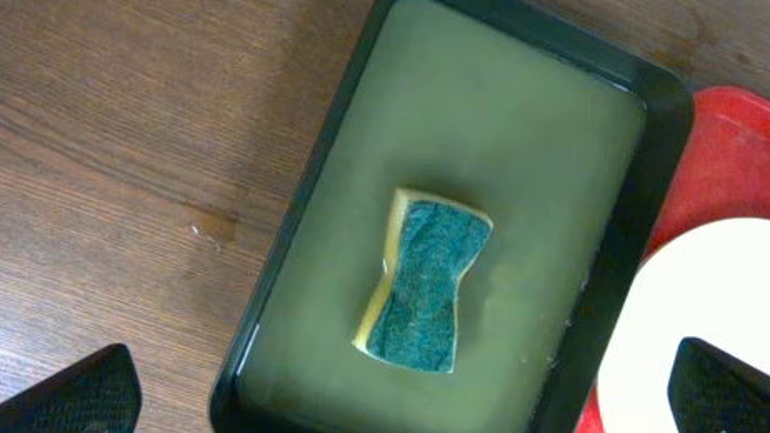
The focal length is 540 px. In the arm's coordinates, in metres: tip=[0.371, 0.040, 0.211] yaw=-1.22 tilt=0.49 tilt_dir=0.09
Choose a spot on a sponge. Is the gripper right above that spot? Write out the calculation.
Sponge: pixel (427, 285)
Going straight down, the gripper lands at: (353, 246)
Gap right in the image ≈ 0.039 m
Gap up in the image ≈ -0.019 m
Image right, in the arm's axes = (cos(yaw), sin(yaw)) = (cos(-1.22), sin(-1.22)) = (0.344, -0.939)
Image up, in the arm's axes = (-sin(yaw), cos(yaw)) = (0.939, 0.344)
Move = gap right × image right + gap up × image up = 0.039 × (0.344, -0.939) + (-0.019) × (0.939, 0.344) = (-0.004, -0.043) m
Target = tip + move = (0.371, 0.040) + (-0.004, -0.043) = (0.367, -0.003) m
Distance to move = √((-0.004)² + (-0.043)²) = 0.043 m
Lined up (within 0.02 m)? 0.043 ≥ 0.02, so no
